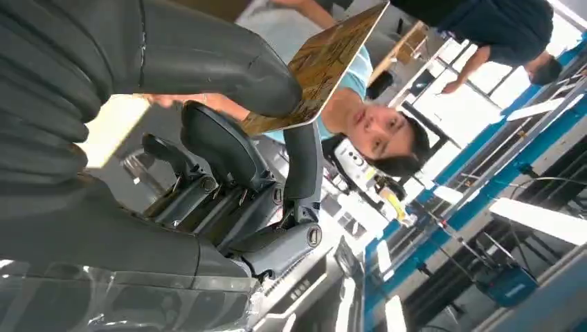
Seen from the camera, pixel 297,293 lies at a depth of 7.7 meters.
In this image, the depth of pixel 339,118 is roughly 0.8 meters.
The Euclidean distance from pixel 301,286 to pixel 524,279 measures 6.5 meters.
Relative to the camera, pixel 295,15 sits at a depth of 0.9 meters.
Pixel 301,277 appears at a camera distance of 7.7 meters.
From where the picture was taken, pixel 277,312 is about 7.8 meters away.
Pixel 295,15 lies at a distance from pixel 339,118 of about 0.3 meters.
